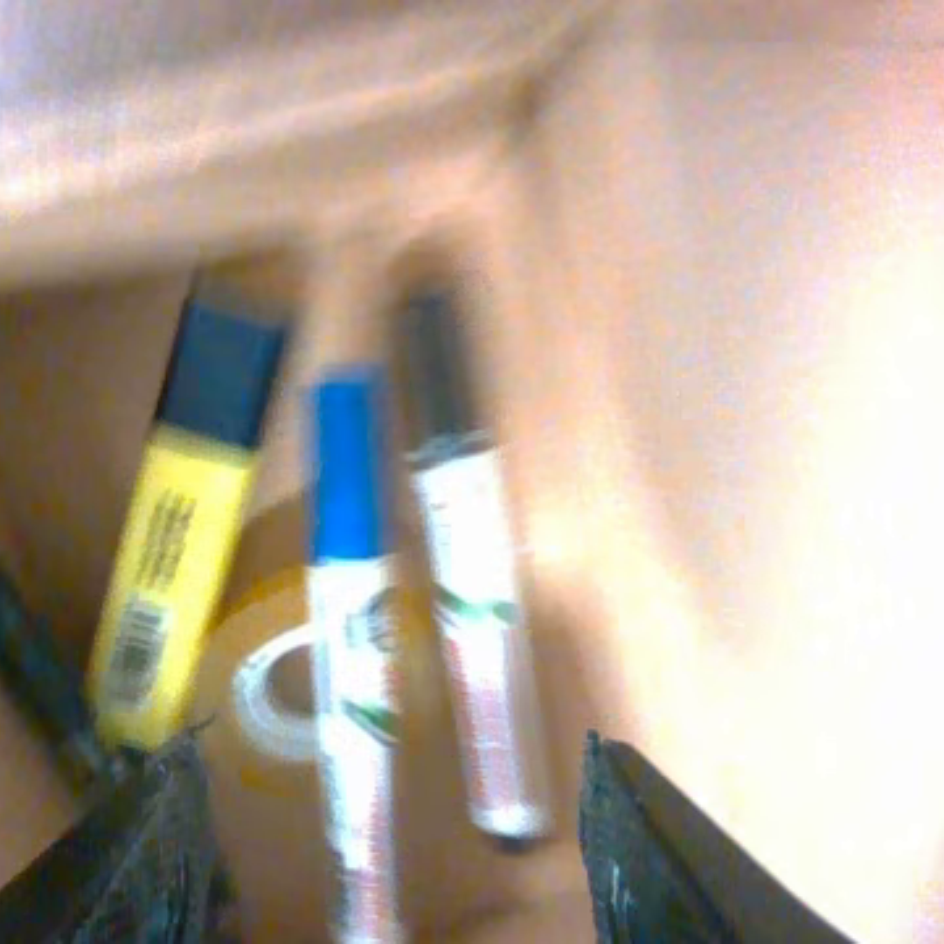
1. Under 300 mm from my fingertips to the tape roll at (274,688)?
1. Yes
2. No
1
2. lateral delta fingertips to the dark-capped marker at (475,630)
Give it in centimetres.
right 1.8 cm
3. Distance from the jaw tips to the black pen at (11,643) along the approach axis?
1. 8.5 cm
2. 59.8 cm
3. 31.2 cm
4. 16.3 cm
1
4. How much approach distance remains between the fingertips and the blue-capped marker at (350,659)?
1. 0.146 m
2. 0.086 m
2
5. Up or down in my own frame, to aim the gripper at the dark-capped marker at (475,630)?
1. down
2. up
1
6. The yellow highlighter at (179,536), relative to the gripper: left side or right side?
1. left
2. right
1
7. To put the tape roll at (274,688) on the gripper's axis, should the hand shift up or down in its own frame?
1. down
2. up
1
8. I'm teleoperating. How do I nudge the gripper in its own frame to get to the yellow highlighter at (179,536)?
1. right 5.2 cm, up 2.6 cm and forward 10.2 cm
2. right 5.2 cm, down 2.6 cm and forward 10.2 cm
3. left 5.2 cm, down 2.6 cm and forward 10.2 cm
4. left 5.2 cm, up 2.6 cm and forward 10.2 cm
3
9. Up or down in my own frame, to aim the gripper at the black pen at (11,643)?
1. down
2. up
1
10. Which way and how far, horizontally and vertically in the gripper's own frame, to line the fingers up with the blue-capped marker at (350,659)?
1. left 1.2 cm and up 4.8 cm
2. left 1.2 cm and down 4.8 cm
2
